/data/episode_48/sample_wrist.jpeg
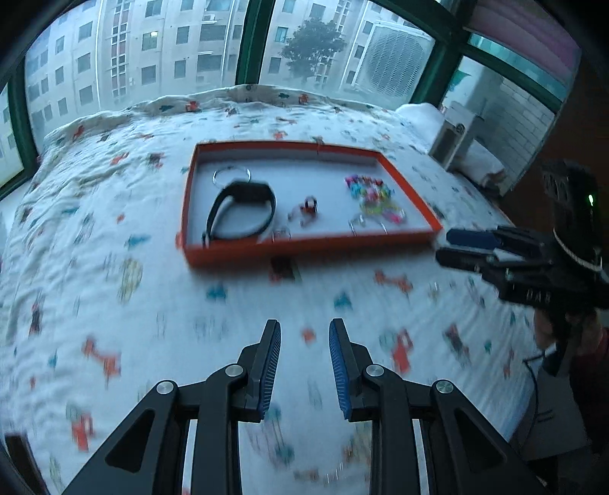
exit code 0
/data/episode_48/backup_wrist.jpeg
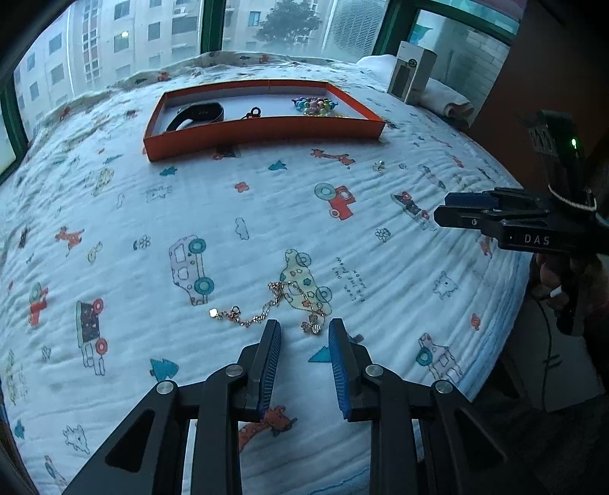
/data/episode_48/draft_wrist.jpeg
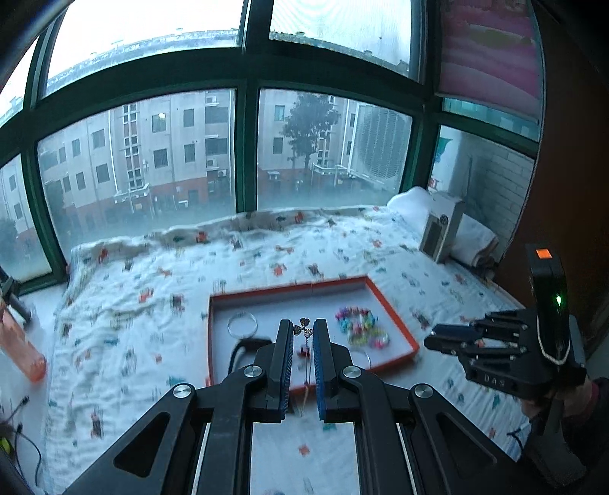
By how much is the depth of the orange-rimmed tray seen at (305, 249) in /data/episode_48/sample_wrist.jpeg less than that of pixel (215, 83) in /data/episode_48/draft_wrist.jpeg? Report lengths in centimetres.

15.4

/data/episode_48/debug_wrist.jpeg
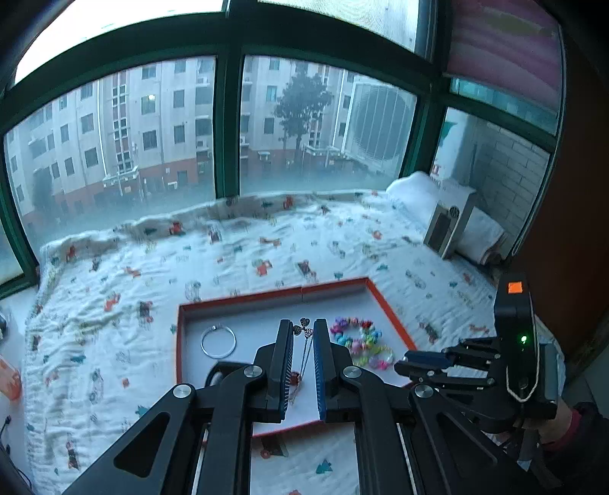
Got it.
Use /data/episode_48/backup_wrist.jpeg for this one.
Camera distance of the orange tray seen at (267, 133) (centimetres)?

22.9

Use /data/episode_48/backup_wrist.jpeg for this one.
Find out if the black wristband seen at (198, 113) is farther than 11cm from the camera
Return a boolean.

True

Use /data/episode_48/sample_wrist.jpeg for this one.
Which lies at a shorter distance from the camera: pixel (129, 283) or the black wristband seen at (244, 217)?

pixel (129, 283)

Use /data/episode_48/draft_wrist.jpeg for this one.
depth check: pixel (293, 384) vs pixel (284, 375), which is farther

pixel (293, 384)

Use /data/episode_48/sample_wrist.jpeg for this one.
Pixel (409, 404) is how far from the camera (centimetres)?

6.3

